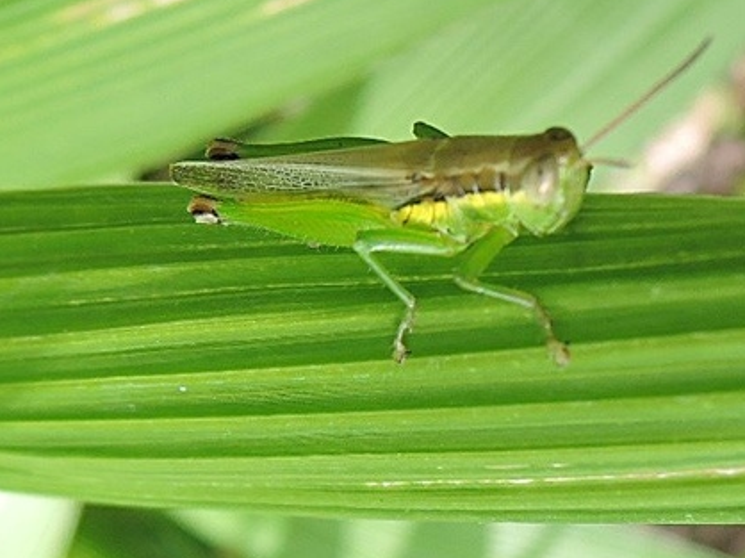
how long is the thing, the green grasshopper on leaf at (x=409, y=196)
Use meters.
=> around 0.025 m
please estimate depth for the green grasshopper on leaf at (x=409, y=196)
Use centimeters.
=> It's roughly 8.3 cm from the lens.
